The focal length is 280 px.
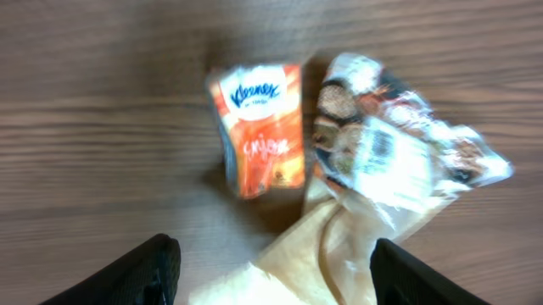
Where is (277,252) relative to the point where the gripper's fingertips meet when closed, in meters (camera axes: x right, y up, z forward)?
(0.003, -0.024, 0.063)

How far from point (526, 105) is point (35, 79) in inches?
12.73

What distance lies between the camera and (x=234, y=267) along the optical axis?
228 millimetres

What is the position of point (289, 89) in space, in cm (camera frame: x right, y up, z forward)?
(0.9, 3.4, 14.5)

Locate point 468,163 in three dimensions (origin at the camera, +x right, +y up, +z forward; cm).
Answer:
(12.7, -0.6, 17.7)

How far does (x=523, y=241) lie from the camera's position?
26.4cm

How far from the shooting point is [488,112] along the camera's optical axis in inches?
7.84

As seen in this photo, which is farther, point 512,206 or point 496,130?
point 512,206

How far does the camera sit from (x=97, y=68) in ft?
0.51

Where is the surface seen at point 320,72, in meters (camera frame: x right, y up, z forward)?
(0.029, 0.050, 0.171)

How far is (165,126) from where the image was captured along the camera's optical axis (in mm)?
172

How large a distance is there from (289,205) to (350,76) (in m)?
0.11

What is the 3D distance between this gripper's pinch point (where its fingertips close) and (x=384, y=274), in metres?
0.04

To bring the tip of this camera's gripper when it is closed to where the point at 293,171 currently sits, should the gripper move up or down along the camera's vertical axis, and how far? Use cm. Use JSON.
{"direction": "up", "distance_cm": 2.3}

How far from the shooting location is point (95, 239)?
7.85 inches

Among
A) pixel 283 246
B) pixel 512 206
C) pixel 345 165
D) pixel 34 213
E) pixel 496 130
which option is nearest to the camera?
pixel 345 165

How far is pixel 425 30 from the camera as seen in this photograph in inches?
6.66

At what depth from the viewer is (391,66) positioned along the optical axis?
17.6cm

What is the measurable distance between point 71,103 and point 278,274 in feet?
0.51

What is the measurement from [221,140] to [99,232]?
0.11 metres

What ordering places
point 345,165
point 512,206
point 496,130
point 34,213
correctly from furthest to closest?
point 512,206 > point 496,130 > point 34,213 > point 345,165

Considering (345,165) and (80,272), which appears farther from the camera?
(80,272)

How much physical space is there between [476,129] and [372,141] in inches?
4.89

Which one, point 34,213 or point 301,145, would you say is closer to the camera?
point 301,145

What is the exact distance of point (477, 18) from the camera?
170 mm

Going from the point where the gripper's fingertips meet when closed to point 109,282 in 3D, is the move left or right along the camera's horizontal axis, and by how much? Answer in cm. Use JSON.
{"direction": "left", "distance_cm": 3.6}

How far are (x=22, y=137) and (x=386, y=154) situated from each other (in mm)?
209
